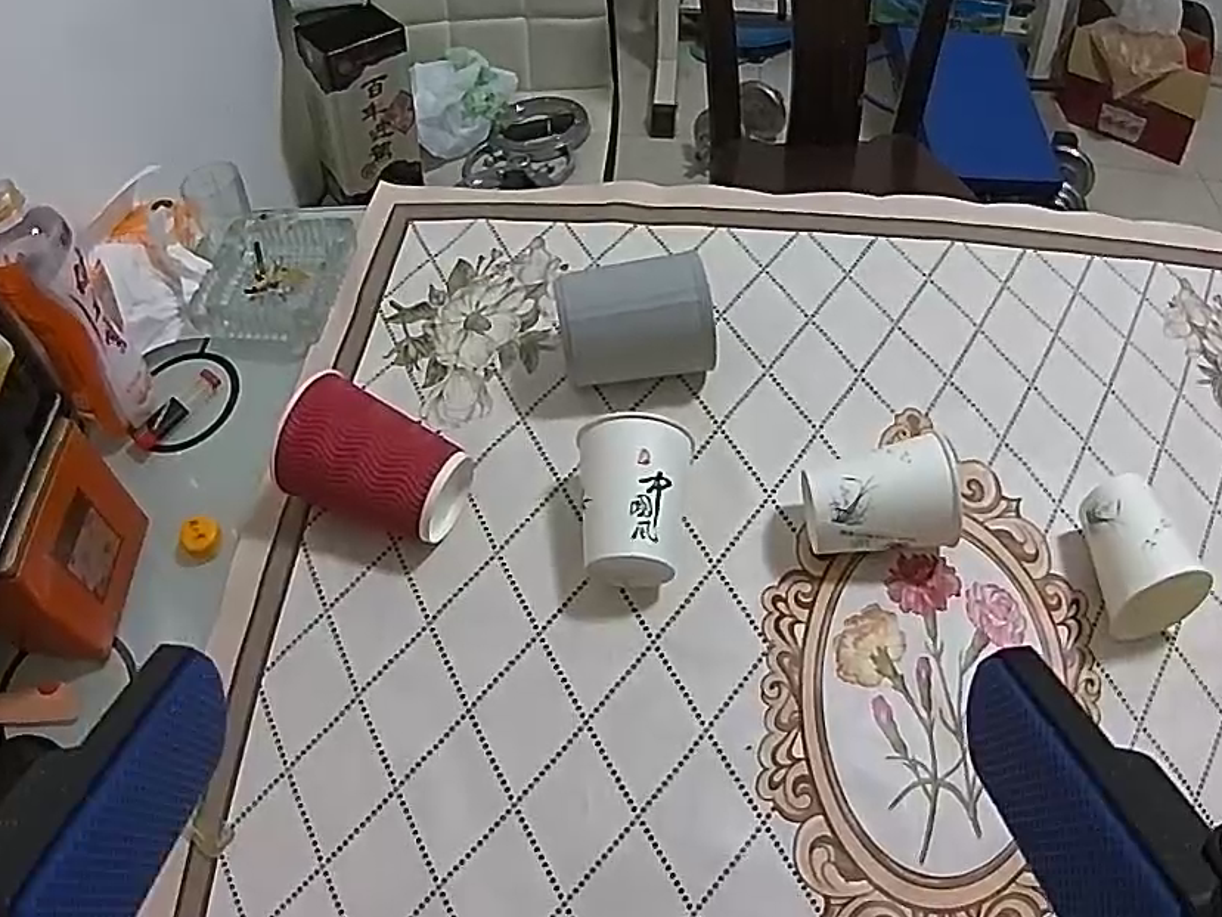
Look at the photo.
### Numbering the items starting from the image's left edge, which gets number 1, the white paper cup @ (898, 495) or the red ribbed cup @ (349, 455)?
the red ribbed cup

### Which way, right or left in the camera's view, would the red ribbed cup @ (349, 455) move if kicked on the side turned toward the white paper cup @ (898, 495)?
left

